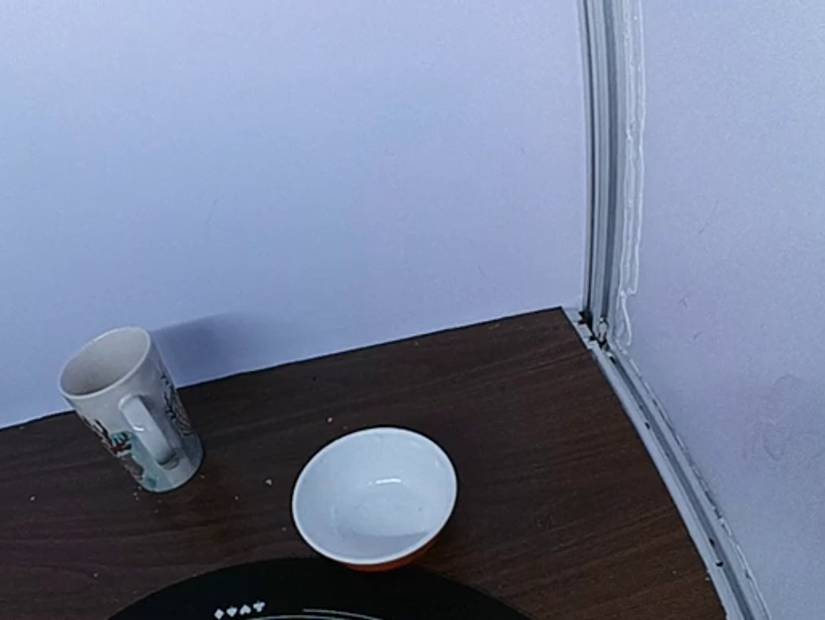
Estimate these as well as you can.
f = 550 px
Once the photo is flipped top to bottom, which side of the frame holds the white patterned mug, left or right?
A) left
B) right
A) left
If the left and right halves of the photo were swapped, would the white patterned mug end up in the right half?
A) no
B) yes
B) yes
